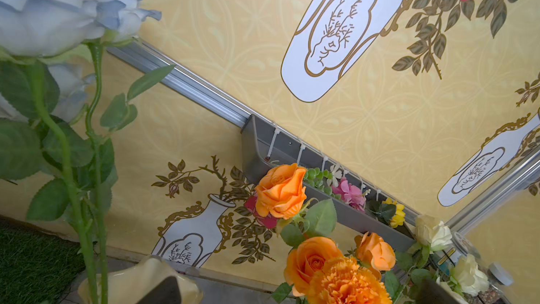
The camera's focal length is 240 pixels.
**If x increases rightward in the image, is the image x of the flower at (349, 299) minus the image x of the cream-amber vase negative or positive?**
Positive

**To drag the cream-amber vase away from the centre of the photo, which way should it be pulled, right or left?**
Left

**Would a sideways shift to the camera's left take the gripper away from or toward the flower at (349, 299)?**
Away from

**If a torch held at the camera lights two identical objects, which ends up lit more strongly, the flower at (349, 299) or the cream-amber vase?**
The flower

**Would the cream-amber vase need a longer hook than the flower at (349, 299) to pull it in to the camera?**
Yes

